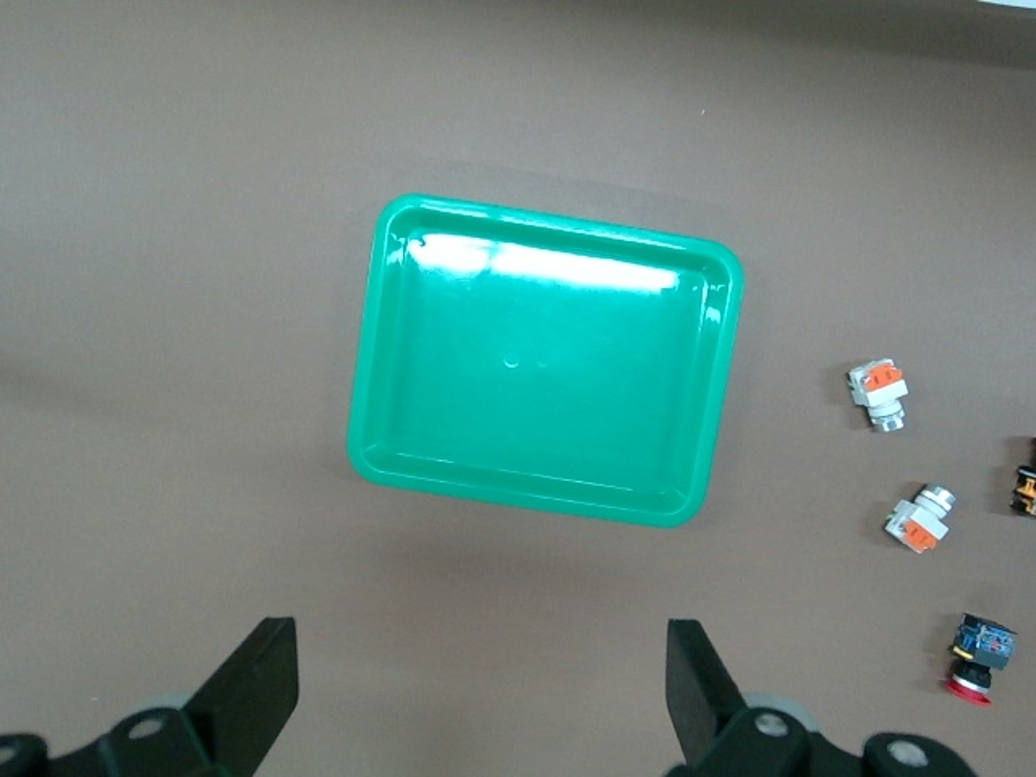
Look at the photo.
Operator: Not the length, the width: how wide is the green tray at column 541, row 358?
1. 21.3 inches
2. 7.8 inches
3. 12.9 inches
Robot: 3
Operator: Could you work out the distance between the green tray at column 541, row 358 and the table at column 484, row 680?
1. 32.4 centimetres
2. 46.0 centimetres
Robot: 1
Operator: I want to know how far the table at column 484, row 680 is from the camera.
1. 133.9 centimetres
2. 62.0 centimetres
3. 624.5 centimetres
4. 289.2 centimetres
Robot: 2
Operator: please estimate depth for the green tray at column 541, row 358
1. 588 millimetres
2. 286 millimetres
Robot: 1
